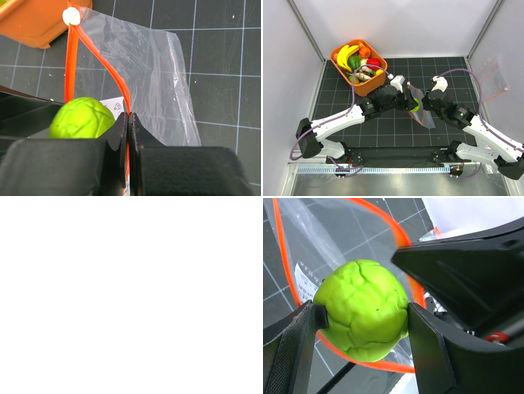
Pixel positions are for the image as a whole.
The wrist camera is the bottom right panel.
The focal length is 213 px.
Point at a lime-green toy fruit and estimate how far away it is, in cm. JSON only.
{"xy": [363, 307], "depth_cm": 12.5}
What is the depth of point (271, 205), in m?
0.346
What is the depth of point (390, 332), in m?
0.129
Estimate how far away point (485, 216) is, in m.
0.554
